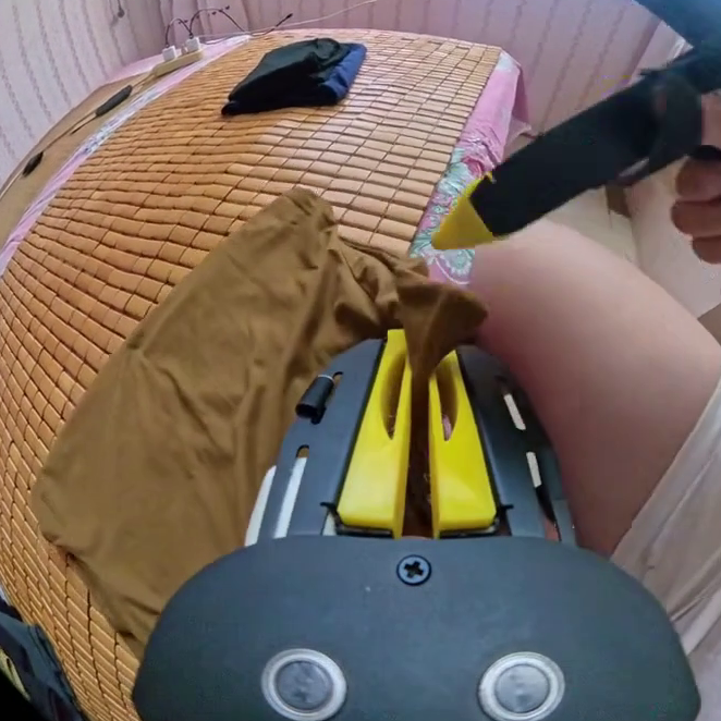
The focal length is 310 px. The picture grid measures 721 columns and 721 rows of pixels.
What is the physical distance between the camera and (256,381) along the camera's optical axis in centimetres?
22.7

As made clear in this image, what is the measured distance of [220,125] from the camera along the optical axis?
15.42 inches

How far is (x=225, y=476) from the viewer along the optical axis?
21.0 centimetres

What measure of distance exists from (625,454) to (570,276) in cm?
12.9

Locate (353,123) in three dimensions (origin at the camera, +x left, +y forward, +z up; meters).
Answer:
(0.026, 0.349, 0.323)

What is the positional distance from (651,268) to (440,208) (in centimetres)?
100.2

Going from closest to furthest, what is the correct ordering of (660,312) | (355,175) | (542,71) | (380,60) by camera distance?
1. (660,312)
2. (355,175)
3. (380,60)
4. (542,71)

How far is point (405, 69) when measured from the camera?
1.376 ft

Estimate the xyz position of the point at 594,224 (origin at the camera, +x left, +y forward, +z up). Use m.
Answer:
(-0.857, 0.846, 0.503)

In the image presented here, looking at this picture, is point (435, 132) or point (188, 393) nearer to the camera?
point (188, 393)

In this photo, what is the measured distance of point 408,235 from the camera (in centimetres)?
27.2

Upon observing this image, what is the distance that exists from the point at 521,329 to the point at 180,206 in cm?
39.8

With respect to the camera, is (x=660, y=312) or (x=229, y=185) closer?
(x=660, y=312)

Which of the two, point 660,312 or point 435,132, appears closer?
point 660,312

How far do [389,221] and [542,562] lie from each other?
0.292 m

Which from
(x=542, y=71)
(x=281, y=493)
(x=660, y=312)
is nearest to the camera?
(x=281, y=493)

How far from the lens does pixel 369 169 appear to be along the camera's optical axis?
309 millimetres

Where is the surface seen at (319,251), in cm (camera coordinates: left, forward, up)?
(3.9, 26.5, 9.6)

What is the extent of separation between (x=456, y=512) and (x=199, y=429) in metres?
0.213

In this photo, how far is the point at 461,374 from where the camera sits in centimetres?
9.7

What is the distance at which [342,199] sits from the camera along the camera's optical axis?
0.964ft

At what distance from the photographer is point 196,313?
0.252 metres

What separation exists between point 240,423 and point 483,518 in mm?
194
